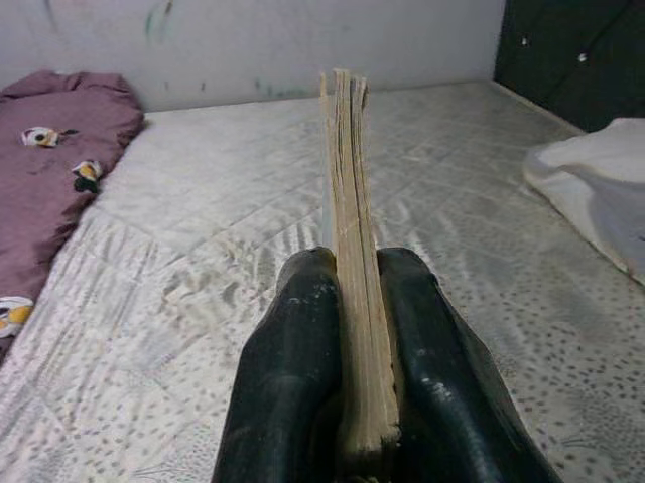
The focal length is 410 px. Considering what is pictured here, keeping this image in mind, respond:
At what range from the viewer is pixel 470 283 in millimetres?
635

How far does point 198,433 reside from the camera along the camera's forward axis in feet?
1.52

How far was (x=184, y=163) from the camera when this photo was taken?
1054 mm

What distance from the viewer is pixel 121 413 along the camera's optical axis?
1.609 ft

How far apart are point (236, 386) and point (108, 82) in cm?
151.8

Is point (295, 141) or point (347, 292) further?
point (295, 141)

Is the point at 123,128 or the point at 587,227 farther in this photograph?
the point at 123,128

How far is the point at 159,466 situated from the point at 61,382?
0.20 meters

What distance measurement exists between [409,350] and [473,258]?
0.67 metres

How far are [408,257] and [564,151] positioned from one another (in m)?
0.82

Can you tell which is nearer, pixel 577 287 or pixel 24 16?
pixel 577 287

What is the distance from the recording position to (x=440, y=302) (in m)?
0.07

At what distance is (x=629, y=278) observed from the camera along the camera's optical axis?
638 millimetres

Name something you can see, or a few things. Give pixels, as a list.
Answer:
- pale wall (202, 40)

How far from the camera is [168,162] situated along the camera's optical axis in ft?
3.50

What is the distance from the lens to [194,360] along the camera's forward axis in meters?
0.55

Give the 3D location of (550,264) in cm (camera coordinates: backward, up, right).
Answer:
(-66.8, -3.8, 37.0)

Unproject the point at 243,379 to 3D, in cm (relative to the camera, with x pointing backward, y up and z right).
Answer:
(-6.2, -2.1, -1.2)
